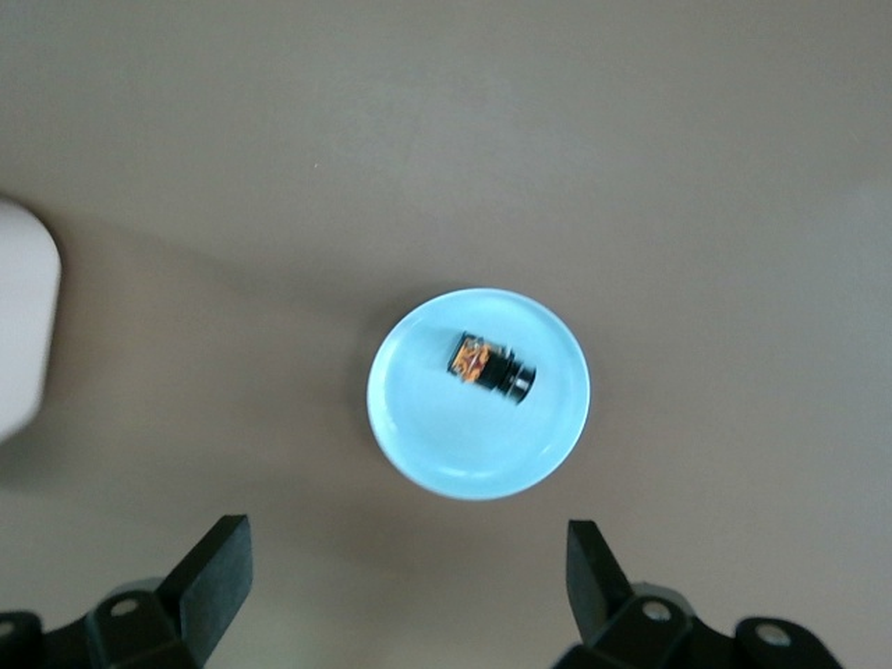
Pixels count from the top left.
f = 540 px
Prompt: Along the direction of approach, how far does the plate at (466,442) lie ahead of the tips?
a: 14.9 centimeters
b: 7.4 centimeters
c: 61.3 centimeters
d: 30.3 centimeters
Response: d

Prompt: Work out how far left or right the plate at (466,442) is from the claw.
a: left by 2.8 centimeters
b: right by 2.8 centimeters
Response: b

